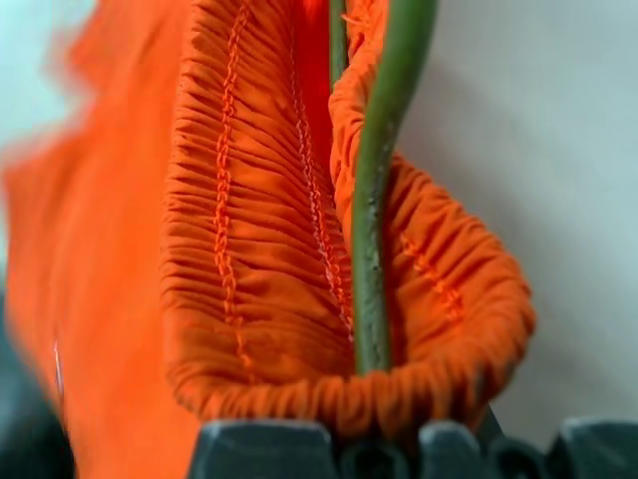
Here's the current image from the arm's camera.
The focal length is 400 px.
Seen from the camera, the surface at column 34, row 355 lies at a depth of 205mm.
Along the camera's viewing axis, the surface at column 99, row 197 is 223mm out.
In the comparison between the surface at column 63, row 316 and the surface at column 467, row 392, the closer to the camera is the surface at column 467, row 392.
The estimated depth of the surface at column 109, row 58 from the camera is 262mm.
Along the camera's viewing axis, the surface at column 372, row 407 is 72mm out.
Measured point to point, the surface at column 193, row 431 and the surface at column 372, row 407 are 103mm apart.
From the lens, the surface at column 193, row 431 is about 148mm away.
